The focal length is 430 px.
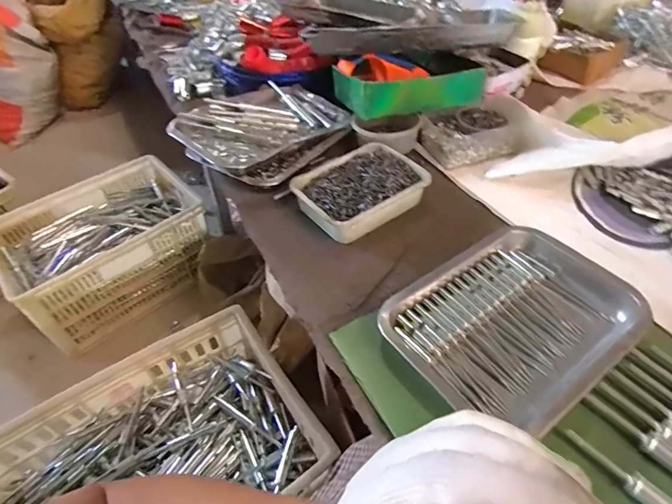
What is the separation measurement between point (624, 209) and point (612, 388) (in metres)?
0.306

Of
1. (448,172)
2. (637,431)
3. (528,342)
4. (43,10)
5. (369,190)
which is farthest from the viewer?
(43,10)

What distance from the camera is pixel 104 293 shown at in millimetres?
1053

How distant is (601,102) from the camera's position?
79.3 cm

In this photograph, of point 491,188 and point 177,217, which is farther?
point 177,217

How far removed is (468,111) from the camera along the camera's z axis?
2.317 feet

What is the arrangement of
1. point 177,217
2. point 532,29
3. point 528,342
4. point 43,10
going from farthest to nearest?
point 43,10 > point 177,217 > point 532,29 > point 528,342

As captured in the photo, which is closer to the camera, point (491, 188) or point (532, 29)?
point (491, 188)

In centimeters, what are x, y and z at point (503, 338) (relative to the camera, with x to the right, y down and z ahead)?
(18.1, 9.3, 46.0)

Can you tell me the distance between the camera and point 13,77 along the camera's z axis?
174.5cm

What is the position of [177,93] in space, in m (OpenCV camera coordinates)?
(-0.306, -0.306, 0.838)

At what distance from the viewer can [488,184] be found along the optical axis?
65.6 cm

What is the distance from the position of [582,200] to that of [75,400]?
2.831 feet

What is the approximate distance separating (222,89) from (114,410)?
63.2cm

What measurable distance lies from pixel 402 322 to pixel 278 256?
7.28 inches

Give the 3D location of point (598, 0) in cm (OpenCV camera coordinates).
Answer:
(58.9, -56.3, 94.8)

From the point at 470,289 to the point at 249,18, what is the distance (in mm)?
797

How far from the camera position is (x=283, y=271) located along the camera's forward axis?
54.1cm

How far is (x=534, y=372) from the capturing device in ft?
1.426

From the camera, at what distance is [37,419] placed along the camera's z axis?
2.297 feet

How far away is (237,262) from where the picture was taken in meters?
1.145

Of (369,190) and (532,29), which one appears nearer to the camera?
(369,190)

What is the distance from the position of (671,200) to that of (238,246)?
0.917 m
